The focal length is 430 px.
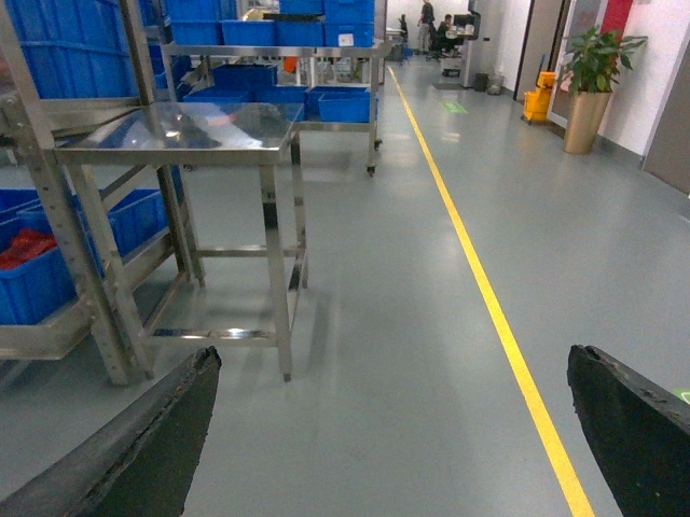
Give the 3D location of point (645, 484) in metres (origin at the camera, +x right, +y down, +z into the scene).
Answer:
(0.053, 0.039, 0.078)

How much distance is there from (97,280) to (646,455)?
1366mm

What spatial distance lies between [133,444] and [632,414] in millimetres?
88

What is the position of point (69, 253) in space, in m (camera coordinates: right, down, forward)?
(-0.744, -0.039, 1.134)

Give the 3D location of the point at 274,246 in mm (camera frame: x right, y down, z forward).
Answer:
(-210, -60, 1164)

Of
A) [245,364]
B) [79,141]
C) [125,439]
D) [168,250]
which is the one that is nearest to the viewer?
[125,439]

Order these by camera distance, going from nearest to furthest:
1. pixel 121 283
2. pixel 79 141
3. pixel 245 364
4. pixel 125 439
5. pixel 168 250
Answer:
1. pixel 125 439
2. pixel 79 141
3. pixel 121 283
4. pixel 245 364
5. pixel 168 250

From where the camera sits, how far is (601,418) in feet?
0.29

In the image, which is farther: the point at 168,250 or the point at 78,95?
the point at 168,250

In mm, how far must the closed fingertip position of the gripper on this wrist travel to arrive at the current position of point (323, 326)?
1616

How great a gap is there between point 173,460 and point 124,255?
5.640ft

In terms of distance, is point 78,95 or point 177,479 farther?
point 78,95

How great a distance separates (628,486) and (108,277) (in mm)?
1359

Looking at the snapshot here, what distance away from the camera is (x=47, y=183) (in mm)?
1030

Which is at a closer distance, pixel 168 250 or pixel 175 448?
pixel 175 448

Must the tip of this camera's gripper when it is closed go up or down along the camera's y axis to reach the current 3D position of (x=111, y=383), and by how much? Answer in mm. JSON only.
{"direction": "down", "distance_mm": 359}

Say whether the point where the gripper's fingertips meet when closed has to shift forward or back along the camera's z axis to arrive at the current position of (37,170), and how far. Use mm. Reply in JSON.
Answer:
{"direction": "forward", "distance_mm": 908}

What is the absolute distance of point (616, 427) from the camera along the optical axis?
0.278 feet

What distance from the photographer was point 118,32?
1.45 meters

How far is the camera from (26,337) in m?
1.11

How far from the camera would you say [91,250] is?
118.9 cm

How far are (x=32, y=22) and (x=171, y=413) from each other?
154.0 cm

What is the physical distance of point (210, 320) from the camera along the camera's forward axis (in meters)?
1.73

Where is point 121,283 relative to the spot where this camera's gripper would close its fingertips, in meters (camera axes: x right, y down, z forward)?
(-0.678, 0.022, 1.148)

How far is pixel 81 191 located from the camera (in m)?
1.08

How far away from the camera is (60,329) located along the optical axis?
1.14 m

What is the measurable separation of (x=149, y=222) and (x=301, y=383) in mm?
940
